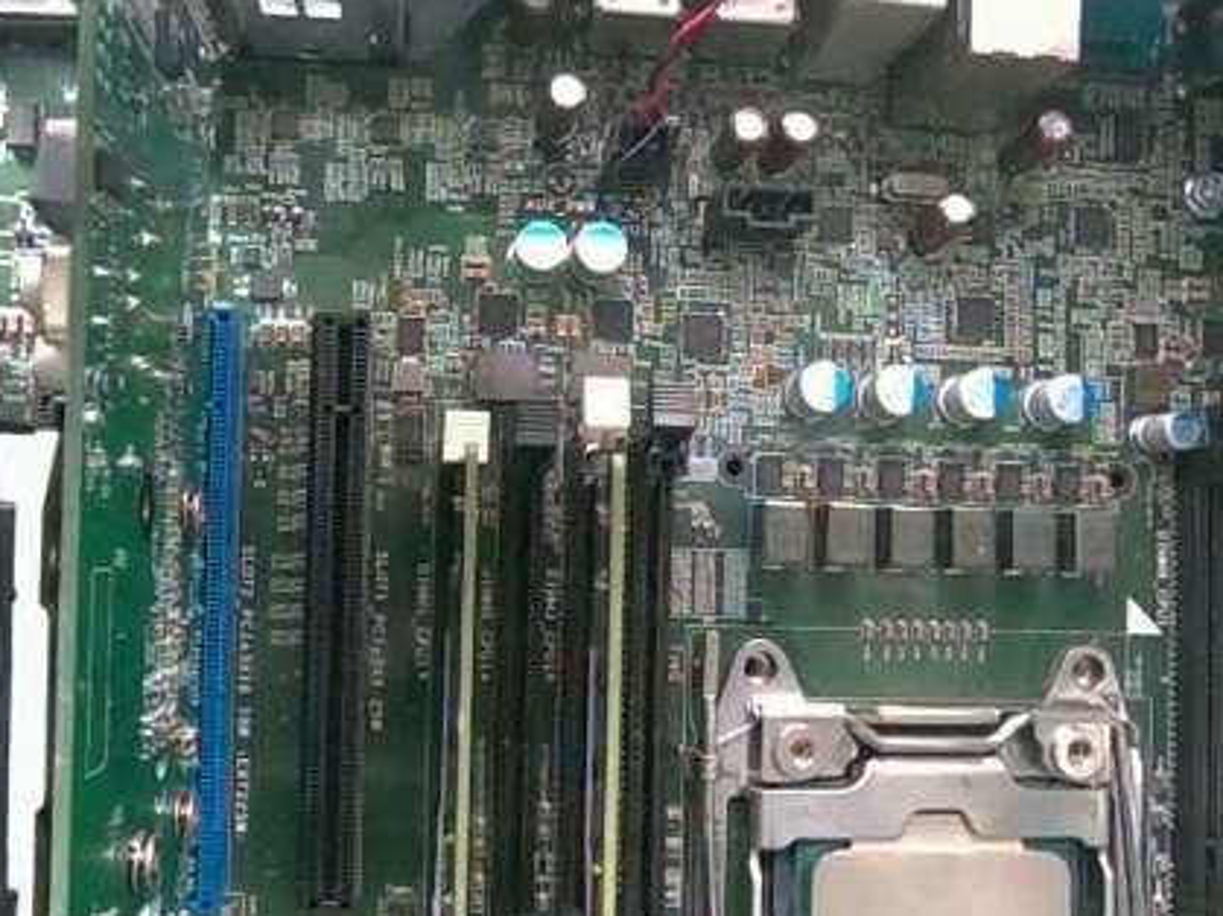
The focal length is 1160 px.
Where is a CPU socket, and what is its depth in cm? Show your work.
Location: (944, 905)
Edges: (711, 878), (1148, 885)
Apparent span = sqrt((1148 - 711)^2 + (885 - 878)^2) = 437 px
Actual span: about 7.3 cm
Depth = focal length * actual span / apparent span = 1160 * 7.3 / 437 = 19.4 cm
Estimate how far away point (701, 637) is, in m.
0.19
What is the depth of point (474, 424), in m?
0.16
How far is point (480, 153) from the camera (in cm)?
18.6
